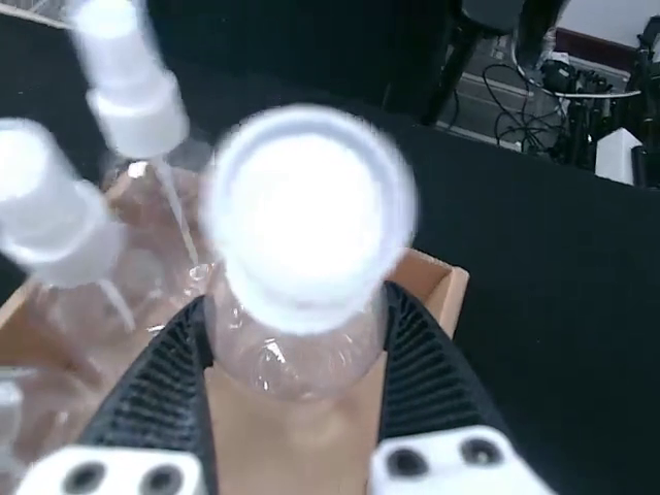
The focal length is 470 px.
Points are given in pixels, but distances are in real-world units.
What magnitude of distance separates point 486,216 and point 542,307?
0.058 metres

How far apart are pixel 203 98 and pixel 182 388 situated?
0.241 m

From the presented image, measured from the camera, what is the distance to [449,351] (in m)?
0.102

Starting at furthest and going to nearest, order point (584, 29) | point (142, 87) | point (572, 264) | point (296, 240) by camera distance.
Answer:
point (584, 29) → point (572, 264) → point (142, 87) → point (296, 240)

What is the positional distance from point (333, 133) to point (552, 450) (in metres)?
0.187

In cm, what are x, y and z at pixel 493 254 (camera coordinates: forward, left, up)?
(24.8, -8.9, -0.6)

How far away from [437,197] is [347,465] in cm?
14.9

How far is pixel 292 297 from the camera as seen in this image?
0.254ft

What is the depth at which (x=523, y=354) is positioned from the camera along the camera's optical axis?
22.0 cm

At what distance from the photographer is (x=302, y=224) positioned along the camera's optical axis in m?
0.076

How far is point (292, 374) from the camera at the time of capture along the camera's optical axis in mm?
104

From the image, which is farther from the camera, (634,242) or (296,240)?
(634,242)

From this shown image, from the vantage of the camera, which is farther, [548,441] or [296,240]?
[548,441]

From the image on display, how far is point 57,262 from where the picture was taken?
0.350ft

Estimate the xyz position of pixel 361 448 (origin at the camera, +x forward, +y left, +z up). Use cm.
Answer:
(19.6, -1.5, -8.5)

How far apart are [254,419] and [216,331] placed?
0.348 ft

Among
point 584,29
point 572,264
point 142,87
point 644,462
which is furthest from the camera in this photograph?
point 584,29

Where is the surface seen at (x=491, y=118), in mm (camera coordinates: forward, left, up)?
(1314, -466, 350)

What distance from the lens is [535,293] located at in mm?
236

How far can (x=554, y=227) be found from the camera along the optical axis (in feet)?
0.845

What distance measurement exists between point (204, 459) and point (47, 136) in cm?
26.8

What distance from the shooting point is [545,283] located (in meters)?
0.239

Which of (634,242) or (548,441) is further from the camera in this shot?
(634,242)
